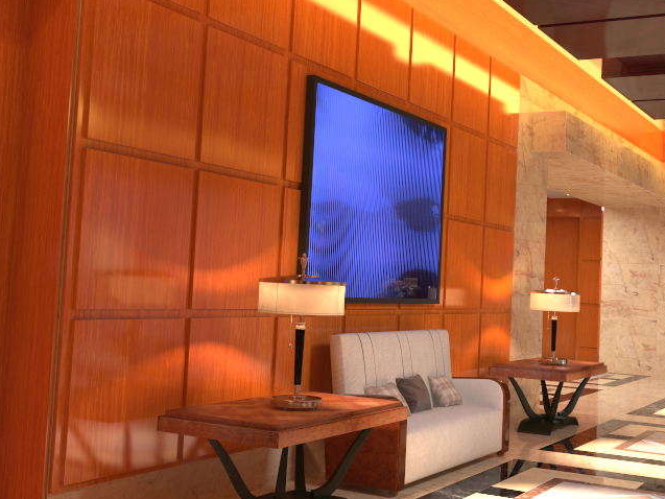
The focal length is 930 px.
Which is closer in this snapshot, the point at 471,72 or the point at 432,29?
the point at 432,29

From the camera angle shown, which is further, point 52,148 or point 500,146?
point 500,146

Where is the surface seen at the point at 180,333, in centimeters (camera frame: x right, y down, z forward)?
(-80, 44, 498)

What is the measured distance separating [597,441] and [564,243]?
986 cm

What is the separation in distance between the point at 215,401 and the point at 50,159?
1653mm

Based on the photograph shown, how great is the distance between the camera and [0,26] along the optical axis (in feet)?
14.5

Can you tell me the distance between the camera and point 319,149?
19.6ft

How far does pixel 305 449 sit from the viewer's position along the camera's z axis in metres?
6.10

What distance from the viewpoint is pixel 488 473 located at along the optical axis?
636 cm

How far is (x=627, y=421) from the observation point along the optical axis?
9.19 m

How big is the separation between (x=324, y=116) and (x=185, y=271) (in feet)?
5.21

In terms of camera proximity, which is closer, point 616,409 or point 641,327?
point 616,409

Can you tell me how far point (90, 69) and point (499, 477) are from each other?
12.3 ft

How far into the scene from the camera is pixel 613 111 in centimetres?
1222

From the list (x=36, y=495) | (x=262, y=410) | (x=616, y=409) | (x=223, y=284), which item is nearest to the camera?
(x=36, y=495)

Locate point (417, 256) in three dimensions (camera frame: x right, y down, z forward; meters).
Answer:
(0.66, 0.05, 7.18)

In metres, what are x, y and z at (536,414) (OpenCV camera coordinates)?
(1.86, 1.51, 8.38)

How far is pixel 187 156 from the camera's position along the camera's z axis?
4991mm

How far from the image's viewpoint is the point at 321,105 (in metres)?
5.98

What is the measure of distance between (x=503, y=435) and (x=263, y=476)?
2.11 m

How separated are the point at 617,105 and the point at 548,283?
5731mm

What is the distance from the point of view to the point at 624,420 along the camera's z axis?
926cm

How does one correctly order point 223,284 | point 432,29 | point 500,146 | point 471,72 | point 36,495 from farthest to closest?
point 500,146 > point 471,72 > point 432,29 > point 223,284 > point 36,495
